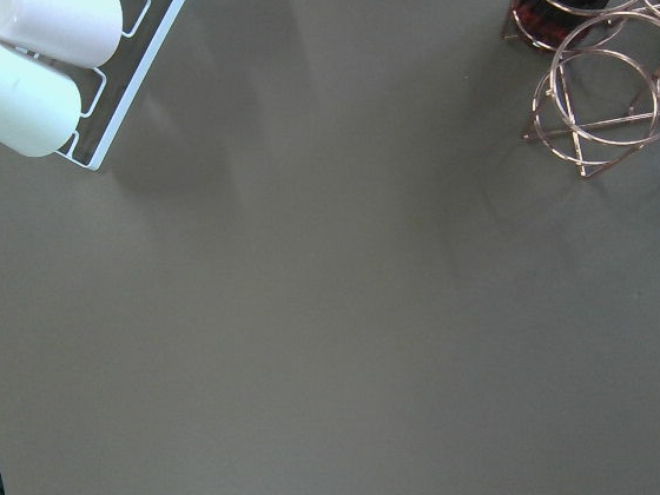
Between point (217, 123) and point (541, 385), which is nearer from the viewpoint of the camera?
point (541, 385)

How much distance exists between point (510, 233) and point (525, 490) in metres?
0.211

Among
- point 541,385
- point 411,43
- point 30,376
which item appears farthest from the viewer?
point 30,376

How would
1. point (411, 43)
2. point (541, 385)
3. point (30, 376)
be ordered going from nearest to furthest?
point (541, 385), point (411, 43), point (30, 376)

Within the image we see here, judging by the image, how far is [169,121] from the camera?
520 millimetres

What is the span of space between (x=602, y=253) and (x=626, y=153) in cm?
8.1

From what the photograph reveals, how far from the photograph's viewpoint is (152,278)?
51.2cm

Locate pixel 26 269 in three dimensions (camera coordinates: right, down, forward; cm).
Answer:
(-29.7, 2.1, 53.6)

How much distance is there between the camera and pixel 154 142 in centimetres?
52.1

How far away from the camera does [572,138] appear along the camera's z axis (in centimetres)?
45.7

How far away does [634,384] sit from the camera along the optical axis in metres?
0.434

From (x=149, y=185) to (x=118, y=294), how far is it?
0.106 meters

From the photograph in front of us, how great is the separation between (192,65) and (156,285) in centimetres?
21.0

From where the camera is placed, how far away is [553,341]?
44.7 centimetres

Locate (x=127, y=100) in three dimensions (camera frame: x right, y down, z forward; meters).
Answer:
(-0.191, -0.139, 0.523)

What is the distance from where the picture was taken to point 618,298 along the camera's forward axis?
0.441 metres

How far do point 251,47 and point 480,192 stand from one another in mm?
247

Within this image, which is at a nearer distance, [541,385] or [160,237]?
[541,385]

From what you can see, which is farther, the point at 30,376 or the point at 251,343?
the point at 30,376

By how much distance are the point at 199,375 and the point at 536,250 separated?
315 millimetres

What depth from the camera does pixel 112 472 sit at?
505 mm

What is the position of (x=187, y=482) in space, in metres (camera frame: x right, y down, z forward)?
(-0.129, 0.214, 0.492)

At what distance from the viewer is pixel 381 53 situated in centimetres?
49.0
